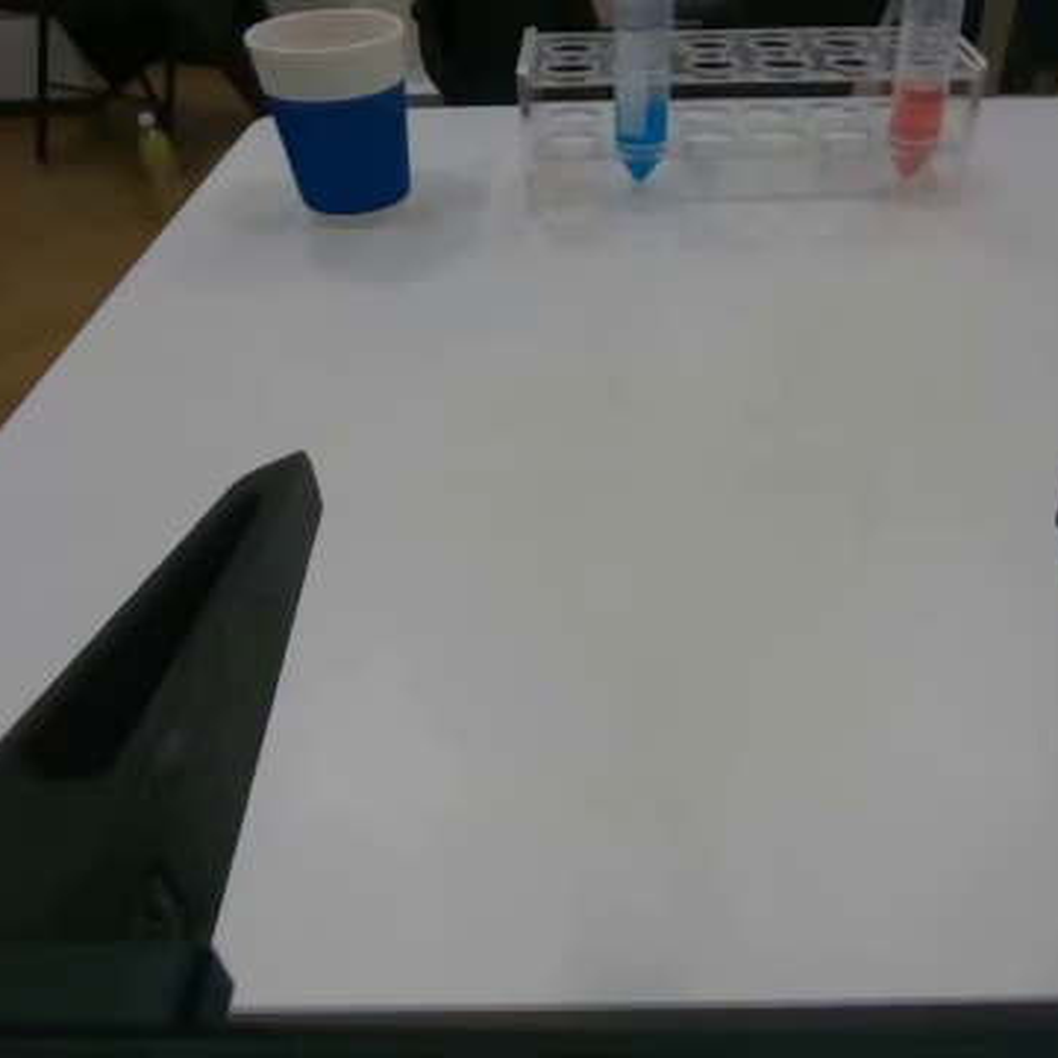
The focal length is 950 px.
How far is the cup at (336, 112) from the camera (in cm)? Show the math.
Actual span ≈ 6.3 cm
Opposite edges: (274, 115), (404, 110)
Apparent span = √((404 - 274)² + (115 - 110)²) = 130 px
Distance from the camera = focal length × actual span / apparent span = 950 × 6.3 / 130 = 46.0 cm
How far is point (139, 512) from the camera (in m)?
0.34
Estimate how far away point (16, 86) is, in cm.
275.0
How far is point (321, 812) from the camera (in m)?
0.25
